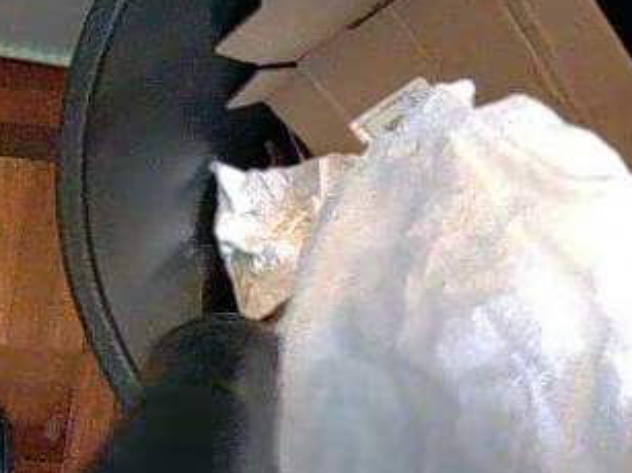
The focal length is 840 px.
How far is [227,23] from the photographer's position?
37.5 centimetres

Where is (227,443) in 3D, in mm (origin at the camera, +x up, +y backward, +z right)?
(-18, -73, -8)

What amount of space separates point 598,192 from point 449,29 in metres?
0.274

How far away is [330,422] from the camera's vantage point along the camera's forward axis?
9.9 cm

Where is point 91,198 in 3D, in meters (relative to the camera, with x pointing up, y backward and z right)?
(0.012, -0.289, -0.074)

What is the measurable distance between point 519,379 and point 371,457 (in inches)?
0.78

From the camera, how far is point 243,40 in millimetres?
386

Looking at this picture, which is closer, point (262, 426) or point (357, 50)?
point (262, 426)

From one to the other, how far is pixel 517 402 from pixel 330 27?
317mm

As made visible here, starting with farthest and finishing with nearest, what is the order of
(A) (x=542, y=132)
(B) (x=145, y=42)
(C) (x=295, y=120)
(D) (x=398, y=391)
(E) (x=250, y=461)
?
(C) (x=295, y=120), (B) (x=145, y=42), (A) (x=542, y=132), (D) (x=398, y=391), (E) (x=250, y=461)

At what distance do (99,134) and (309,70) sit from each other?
0.134 meters

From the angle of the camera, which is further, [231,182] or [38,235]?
[38,235]

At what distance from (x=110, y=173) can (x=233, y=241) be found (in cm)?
13.3

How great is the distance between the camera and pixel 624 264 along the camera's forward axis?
103mm

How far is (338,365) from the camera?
10.1 centimetres

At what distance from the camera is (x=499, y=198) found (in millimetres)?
109

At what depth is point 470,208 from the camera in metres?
0.107

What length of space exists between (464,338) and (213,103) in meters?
0.324

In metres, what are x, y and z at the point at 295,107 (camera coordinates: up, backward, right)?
(0.062, -0.419, -0.009)

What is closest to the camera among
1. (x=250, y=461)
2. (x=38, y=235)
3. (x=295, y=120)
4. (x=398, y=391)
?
(x=250, y=461)

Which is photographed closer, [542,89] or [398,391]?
[398,391]

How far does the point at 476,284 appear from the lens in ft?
0.318

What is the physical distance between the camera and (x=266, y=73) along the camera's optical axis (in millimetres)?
409
